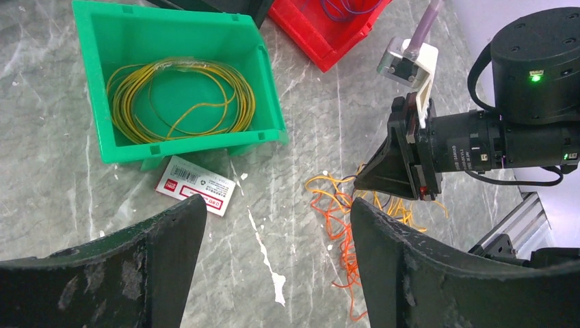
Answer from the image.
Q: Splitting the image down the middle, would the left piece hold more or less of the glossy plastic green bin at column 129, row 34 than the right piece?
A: more
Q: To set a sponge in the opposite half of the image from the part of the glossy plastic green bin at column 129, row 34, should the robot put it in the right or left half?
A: right
